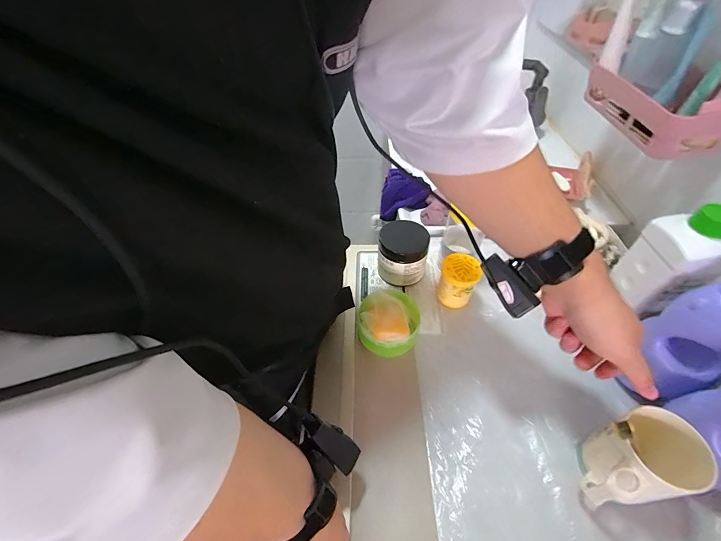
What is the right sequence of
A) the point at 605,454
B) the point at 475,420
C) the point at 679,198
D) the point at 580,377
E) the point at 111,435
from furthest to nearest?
the point at 679,198
the point at 580,377
the point at 475,420
the point at 605,454
the point at 111,435

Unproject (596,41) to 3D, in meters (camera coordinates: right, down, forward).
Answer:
(0.699, -0.680, 0.981)

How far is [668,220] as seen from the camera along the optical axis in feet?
1.372

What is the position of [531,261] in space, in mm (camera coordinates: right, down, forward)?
(173, -9, 336)

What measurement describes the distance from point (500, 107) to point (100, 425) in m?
0.346

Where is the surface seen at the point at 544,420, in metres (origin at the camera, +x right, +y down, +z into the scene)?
(0.254, 0.207, 0.457)

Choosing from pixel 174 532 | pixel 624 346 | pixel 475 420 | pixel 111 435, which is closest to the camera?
pixel 111 435

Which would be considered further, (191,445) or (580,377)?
(580,377)

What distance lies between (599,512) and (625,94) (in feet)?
2.045

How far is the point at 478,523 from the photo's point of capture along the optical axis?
1.262ft

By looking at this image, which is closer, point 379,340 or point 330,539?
point 330,539

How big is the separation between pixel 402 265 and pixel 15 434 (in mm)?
496

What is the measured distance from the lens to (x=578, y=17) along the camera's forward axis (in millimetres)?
1047

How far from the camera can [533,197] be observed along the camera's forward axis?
322 millimetres

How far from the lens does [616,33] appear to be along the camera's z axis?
0.580 metres

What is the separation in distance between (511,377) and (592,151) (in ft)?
1.855

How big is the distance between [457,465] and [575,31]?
131.2 centimetres

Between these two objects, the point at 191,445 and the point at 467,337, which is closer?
the point at 191,445

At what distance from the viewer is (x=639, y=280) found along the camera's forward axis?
0.467 meters

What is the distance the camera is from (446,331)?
0.555 meters

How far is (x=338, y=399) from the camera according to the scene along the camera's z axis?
0.485m

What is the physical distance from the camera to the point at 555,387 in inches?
19.13

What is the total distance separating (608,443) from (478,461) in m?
0.149
